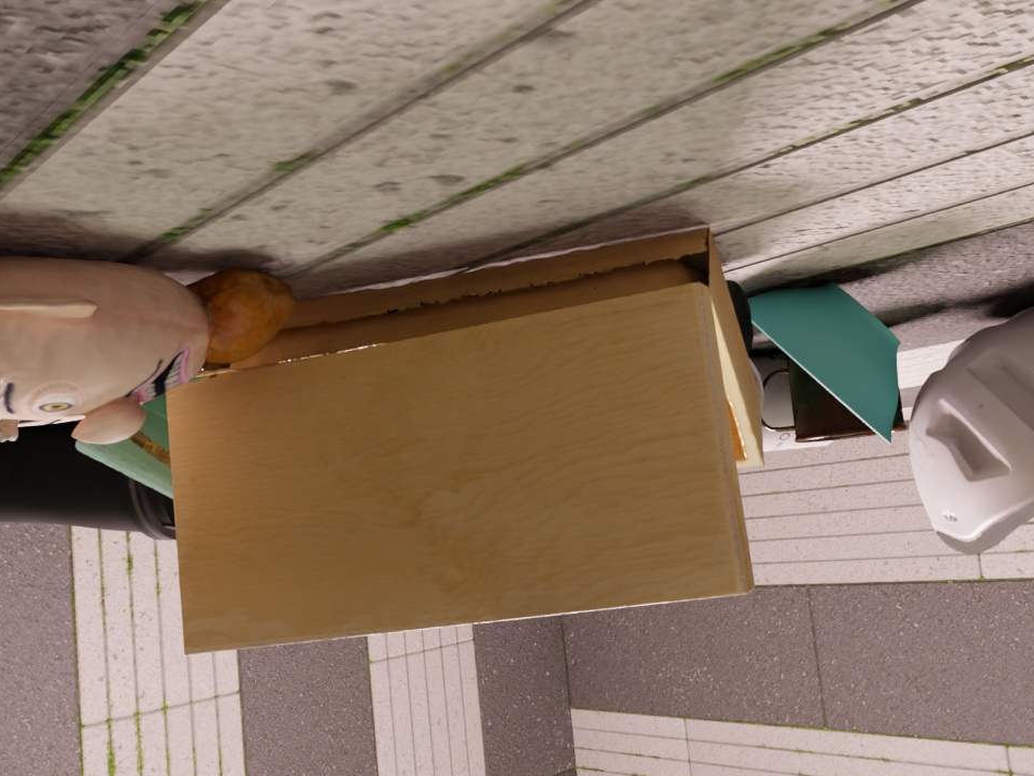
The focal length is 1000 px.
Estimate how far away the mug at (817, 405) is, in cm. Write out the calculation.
Edge pixels: (759, 380), (906, 428)
True span ≈ 12.1 cm
Span in pixels = √((906 - 759)² + (428 - 380)²) = 155 px
Depth = focal length · true span / span in pixels = 1000 · 12.1 / 155 = 78.1 cm
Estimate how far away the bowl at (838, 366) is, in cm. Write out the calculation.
Edge pixels: (749, 298), (896, 421)
True span ≈ 11.0 cm
Span in pixels = √((896 - 749)² + (421 - 298)²) = 192 px
Depth = focal length · true span / span in pixels = 1000 · 11.0 / 192 = 57.3 cm
